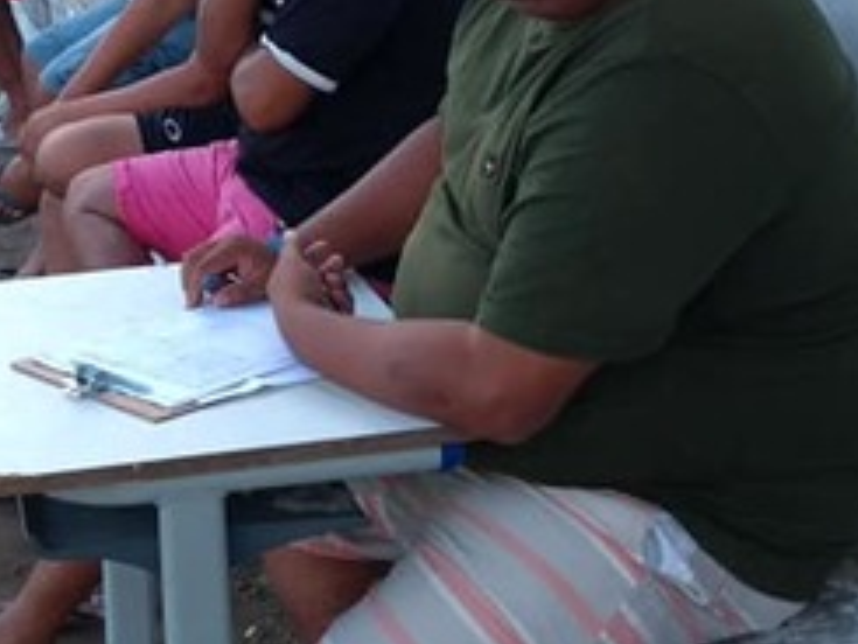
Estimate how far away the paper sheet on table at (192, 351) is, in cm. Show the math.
Edge pixels: (53, 381), (279, 330)
Physical size ≈ 30.1 cm
Apparent size = √((279 − 53)² + (381 − 330)²) = 232 px
Focal length ≈ 2000 px
Distance = focal length × physical size ÷ apparent size = 2000 × 30.1 ÷ 232 = 259.5 cm
